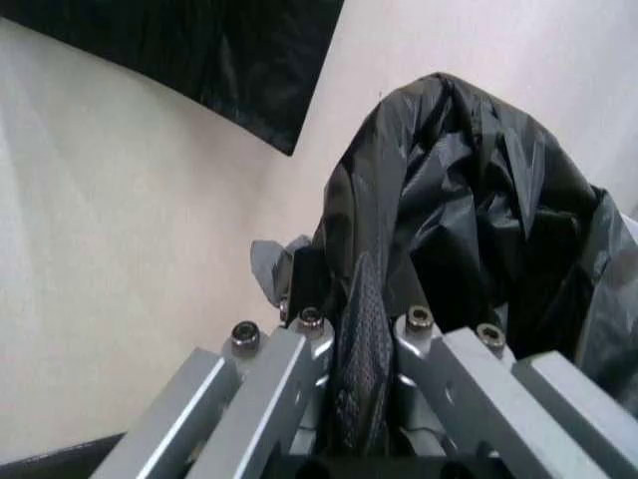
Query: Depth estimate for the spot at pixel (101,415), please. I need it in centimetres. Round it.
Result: 38 cm
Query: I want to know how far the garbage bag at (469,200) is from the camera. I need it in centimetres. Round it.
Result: 15 cm
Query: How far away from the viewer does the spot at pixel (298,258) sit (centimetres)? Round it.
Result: 13 cm
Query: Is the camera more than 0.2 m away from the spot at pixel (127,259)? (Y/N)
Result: Y
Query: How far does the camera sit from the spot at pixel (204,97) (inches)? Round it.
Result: 9 in
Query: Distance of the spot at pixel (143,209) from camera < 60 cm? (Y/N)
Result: Y
